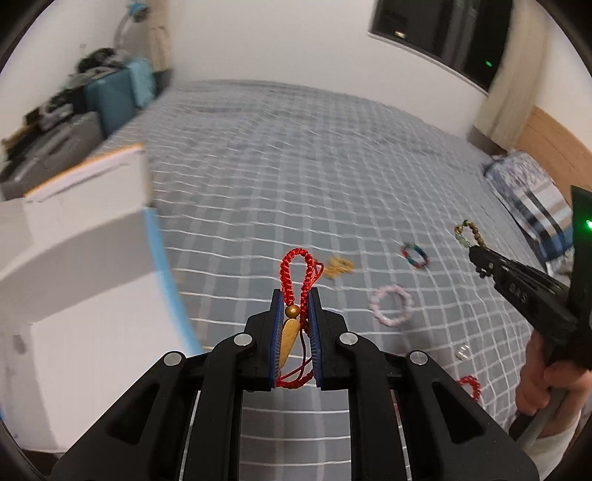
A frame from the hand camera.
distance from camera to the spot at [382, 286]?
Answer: 34.9 centimeters
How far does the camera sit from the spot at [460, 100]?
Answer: 83.9 centimeters
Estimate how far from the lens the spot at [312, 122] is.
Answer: 77.5 centimeters
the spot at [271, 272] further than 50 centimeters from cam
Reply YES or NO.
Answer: NO
